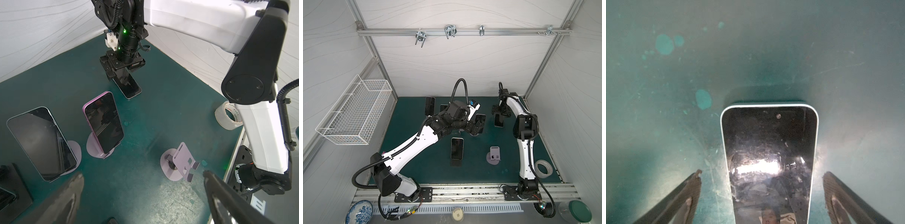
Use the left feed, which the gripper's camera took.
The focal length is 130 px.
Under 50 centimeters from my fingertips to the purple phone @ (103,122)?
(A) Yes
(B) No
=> (A)
